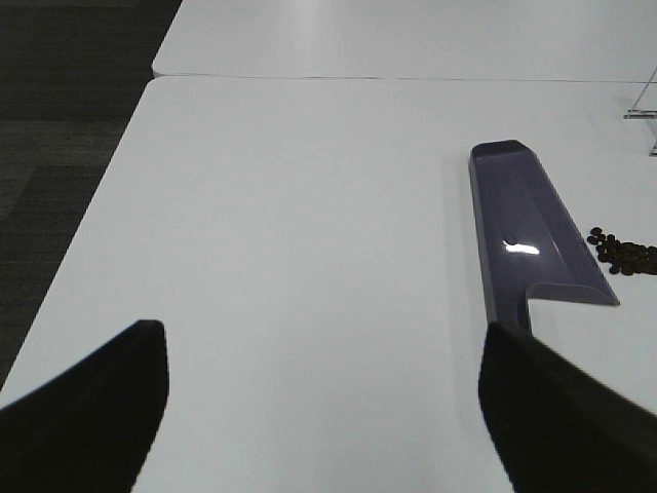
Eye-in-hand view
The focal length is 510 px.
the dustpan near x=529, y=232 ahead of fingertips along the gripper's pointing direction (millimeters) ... 322
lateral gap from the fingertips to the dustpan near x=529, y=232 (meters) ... right by 0.187
